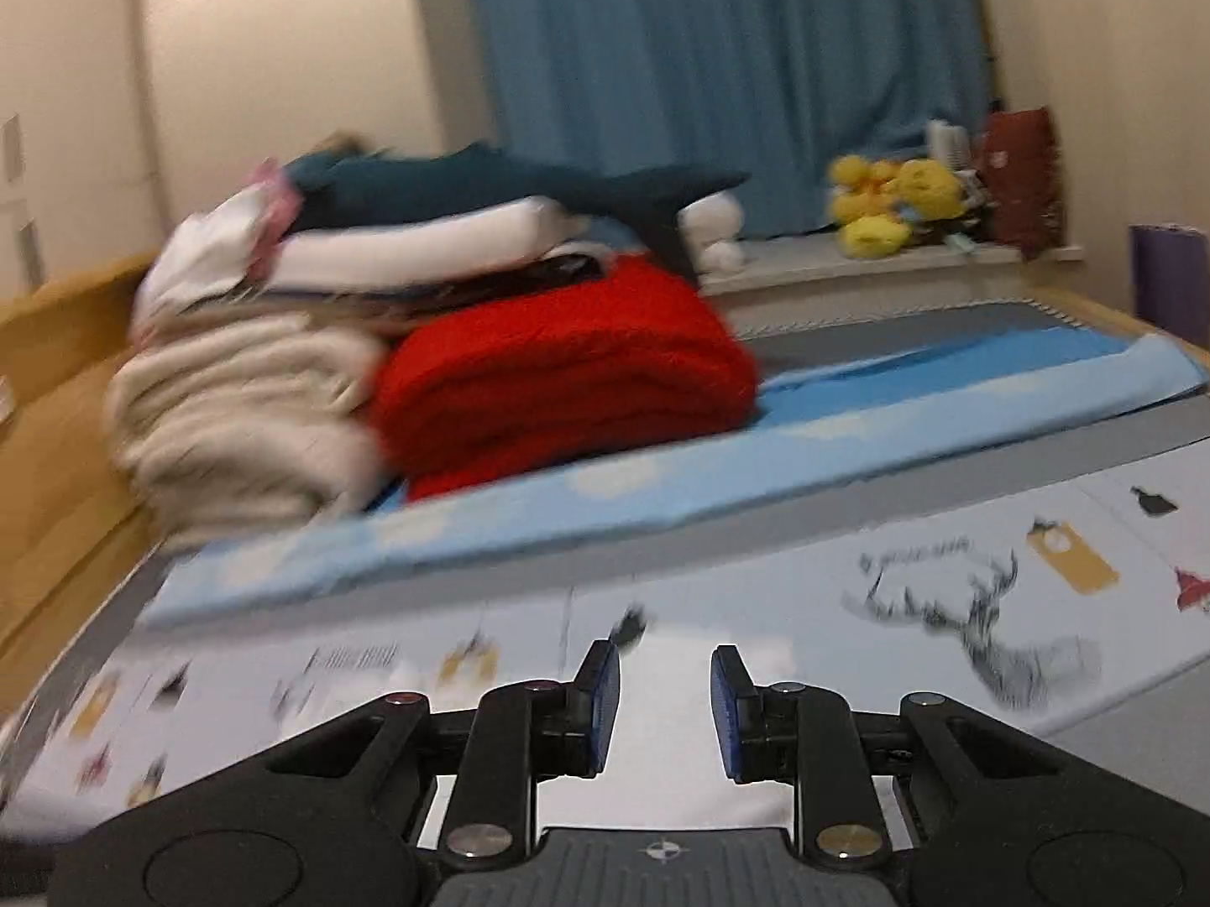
the red blanket width estimate: 24.8 centimetres
depth to the light blue sheet seen at (655, 488): 79.1 centimetres
